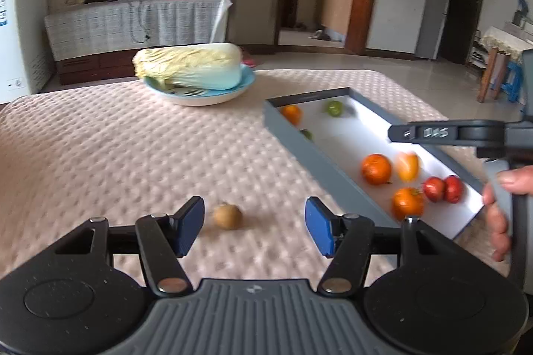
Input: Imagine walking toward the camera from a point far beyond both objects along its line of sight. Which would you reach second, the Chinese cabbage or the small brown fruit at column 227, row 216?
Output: the small brown fruit
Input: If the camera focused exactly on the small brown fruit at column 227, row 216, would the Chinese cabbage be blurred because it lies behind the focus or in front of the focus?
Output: behind the focus
